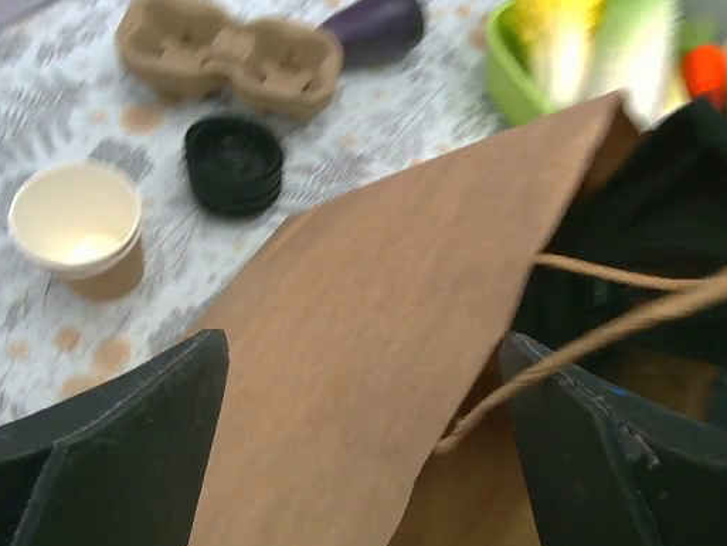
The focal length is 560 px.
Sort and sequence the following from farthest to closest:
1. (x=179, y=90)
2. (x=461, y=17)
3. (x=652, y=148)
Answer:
(x=461, y=17) > (x=179, y=90) > (x=652, y=148)

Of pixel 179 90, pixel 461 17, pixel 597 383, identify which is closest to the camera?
pixel 597 383

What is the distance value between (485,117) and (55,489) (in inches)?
25.60

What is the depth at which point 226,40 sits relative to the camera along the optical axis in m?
0.555

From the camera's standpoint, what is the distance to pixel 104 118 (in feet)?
1.845

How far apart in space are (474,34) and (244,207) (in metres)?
0.410

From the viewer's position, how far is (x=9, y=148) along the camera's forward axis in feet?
1.734

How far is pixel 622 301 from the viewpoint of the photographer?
263 millimetres

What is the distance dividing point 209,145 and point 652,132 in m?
0.396

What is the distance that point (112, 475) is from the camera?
0.085m

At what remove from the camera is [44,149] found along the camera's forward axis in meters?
0.535

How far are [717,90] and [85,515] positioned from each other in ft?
2.213

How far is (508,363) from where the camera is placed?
0.466 feet

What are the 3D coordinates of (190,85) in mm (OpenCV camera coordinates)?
(-168, -182, 543)

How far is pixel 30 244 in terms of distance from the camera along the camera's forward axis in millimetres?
393

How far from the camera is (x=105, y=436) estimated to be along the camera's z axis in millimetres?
82

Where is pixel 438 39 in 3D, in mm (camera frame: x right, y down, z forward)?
(95, -295, 701)

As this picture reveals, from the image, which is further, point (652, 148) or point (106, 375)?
point (106, 375)

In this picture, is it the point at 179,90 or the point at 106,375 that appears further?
the point at 179,90

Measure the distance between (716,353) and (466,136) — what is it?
1.462 feet

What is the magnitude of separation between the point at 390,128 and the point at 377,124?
0.015 m

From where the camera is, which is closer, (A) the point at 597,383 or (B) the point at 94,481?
(B) the point at 94,481

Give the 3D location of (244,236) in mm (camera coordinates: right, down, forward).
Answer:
(-113, -35, 533)
